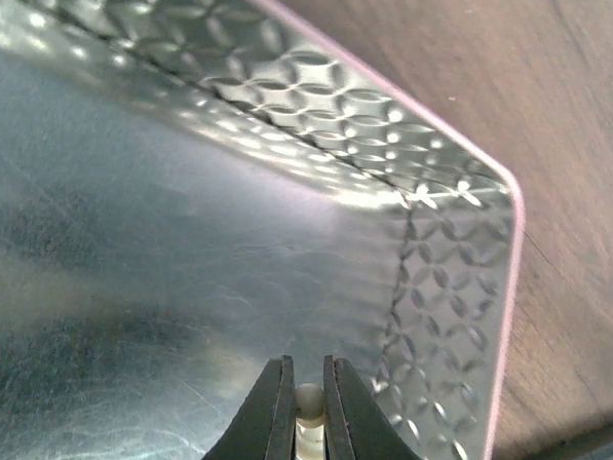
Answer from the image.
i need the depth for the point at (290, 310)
13.0cm.

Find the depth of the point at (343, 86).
10.0cm.

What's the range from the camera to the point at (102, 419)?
9.9cm.

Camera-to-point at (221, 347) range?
11.6cm.

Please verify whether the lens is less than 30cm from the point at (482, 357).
Yes.

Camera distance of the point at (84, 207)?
9.8cm.

